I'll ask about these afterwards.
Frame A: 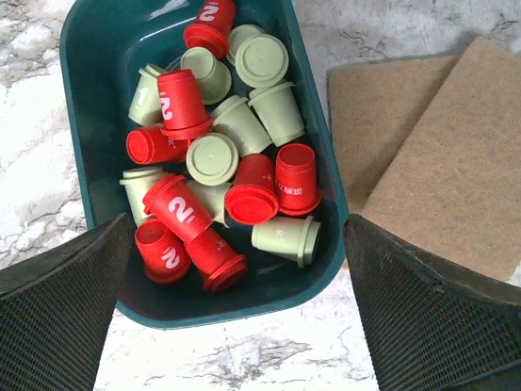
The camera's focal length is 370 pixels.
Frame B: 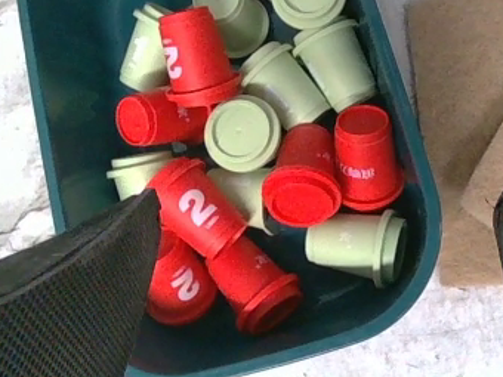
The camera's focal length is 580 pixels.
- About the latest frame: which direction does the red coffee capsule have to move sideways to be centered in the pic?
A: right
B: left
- B
